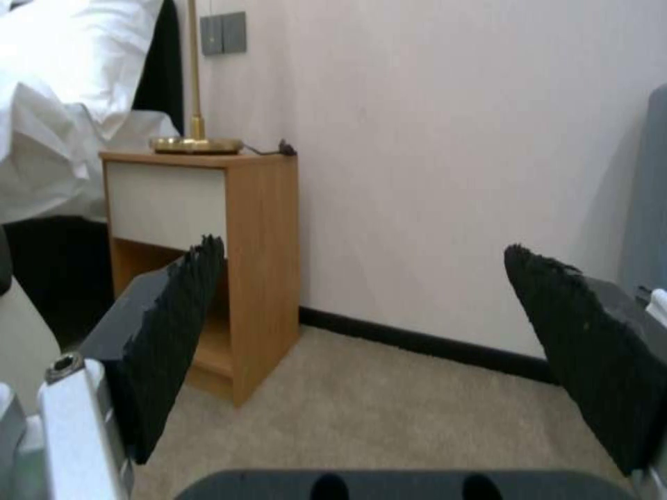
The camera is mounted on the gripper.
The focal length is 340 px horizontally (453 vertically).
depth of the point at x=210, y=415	771mm.
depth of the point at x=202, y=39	1137mm.
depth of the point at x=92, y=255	1019mm.
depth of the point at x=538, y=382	914mm.
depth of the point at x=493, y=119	864mm.
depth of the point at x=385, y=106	958mm.
